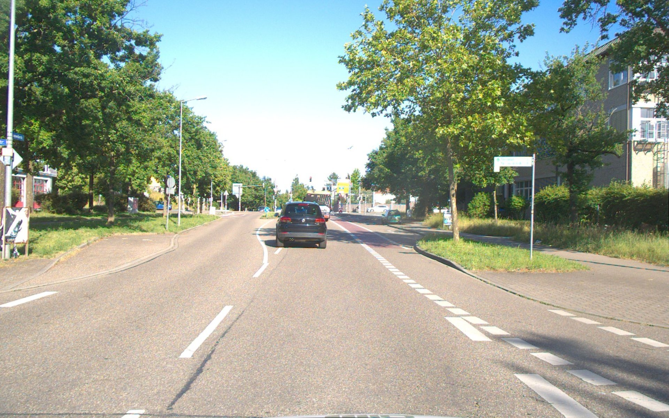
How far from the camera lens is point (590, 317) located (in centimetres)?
861

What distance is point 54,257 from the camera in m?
14.6

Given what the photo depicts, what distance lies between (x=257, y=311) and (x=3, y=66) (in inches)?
490

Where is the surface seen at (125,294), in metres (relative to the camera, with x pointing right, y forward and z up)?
(-3.78, 9.93, -1.49)

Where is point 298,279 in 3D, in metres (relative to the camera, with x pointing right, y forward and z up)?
(-0.89, 12.05, -1.50)

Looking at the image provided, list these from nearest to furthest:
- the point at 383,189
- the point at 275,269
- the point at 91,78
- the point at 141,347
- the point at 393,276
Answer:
the point at 141,347 → the point at 393,276 → the point at 275,269 → the point at 91,78 → the point at 383,189

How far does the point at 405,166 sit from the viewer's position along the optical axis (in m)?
52.4

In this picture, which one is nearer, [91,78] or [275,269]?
[275,269]

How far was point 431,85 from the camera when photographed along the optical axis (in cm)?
1967

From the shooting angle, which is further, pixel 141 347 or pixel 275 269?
pixel 275 269

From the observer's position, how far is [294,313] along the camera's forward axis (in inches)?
320

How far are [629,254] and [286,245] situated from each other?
11959 mm

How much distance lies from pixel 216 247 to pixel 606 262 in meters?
13.1

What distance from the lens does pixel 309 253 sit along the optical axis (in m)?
18.3

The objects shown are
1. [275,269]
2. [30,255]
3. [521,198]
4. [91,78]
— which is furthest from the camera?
[521,198]

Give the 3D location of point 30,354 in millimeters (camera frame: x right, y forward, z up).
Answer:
(-3253, 5908, -1488)

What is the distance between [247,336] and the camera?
268 inches

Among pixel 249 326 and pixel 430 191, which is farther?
pixel 430 191

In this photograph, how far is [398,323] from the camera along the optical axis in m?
7.73

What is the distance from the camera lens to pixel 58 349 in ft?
20.1

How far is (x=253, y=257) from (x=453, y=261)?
19.0 ft

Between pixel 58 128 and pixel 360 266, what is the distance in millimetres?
13390

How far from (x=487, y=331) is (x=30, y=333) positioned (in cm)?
568
